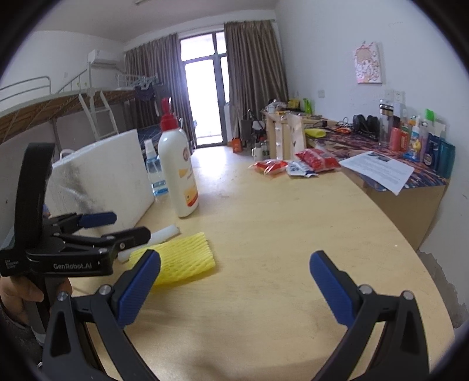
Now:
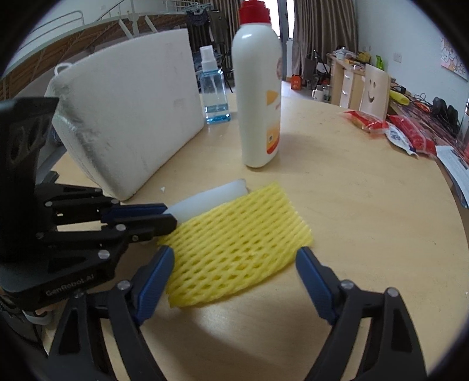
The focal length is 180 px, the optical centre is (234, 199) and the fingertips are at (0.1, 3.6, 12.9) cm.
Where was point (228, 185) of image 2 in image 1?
[166, 228]
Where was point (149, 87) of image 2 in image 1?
[118, 174]
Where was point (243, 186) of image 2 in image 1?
[175, 227]
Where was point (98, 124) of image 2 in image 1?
[96, 196]
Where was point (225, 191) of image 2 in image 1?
[165, 231]
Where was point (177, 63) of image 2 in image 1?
[133, 160]
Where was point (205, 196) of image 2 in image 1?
[154, 235]
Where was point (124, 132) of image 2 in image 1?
[108, 202]
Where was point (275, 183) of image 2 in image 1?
[194, 222]
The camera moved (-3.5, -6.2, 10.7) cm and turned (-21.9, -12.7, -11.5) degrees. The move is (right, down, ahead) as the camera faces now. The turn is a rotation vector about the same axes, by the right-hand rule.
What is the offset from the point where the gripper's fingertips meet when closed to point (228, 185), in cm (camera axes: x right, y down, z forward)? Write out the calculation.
Match in image 1: (166, 228)
Lens distortion: small
Corrected for the turn = (166, 228) rotated by (21.9, 12.7, 11.5) degrees = (210, 149)
Parallax in y = 149 - 185 = -36 px
Pixels from centre = 149 - 199 = -50 px
Depth = (focal length · move down - pixels from centre · move ahead) / parallax = (180 · (-6.2) - (-50) · 10.7) / (-36) = (-1116 - (-535)) / (-36) = -581 / (-36) = 16.1 cm
Right of the camera = (x - centre x) · depth / focal length = (228 - 234) · 16.1 / 180 = -0.5 cm
Down from the camera = (y - centre y) · depth / focal length = (185 - 199) · 16.1 / 180 = -1.3 cm
From the fingertips = (right, down, depth) - fingertips = (-0.5, -1.3, 16.1) - (0.1, 3.6, 12.9) = (-0.6, -4.9, 3.2) cm
Between the fingers? no
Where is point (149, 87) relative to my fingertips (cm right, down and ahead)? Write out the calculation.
Match in image 1: (118, 174)
Lens distortion: too large to triangulate
Estimated depth ≈ 14.4 cm
Right of the camera ≈ -8.8 cm
Down from the camera ≈ -11.6 cm
From the fingertips = (right, down, depth) - fingertips = (-8.8, -11.6, 14.4) - (0.1, 3.6, 12.9) = (-8.9, -15.2, 1.5) cm
Between the fingers? no
